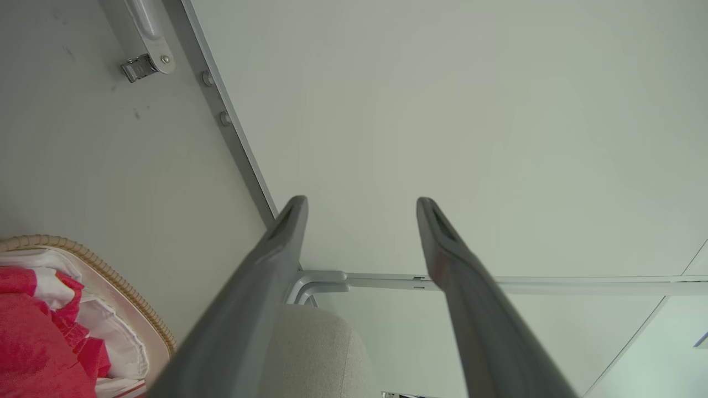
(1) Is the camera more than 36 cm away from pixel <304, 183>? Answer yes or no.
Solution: yes
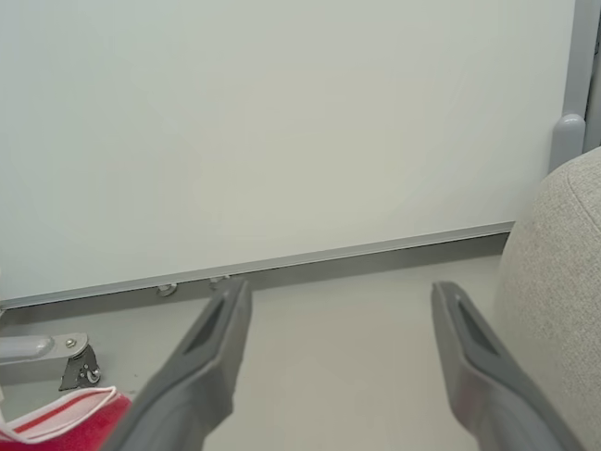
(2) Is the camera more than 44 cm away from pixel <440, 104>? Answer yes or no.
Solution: yes
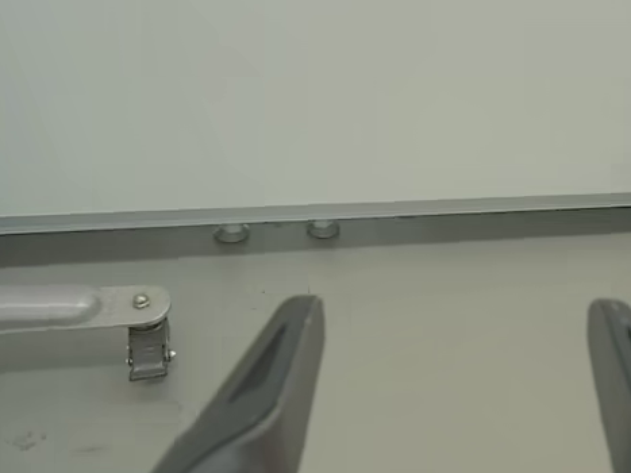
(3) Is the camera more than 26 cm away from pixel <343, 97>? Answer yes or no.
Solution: yes
